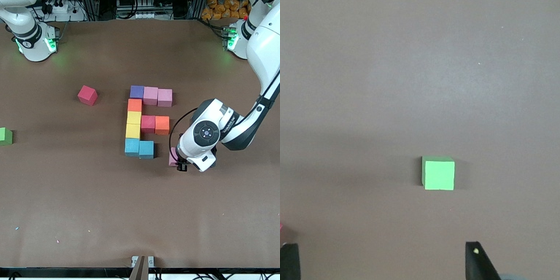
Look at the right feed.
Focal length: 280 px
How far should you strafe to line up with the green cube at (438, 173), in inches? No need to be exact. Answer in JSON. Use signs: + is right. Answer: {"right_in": 3}
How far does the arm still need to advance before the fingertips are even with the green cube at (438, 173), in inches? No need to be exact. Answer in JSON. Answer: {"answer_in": 16}
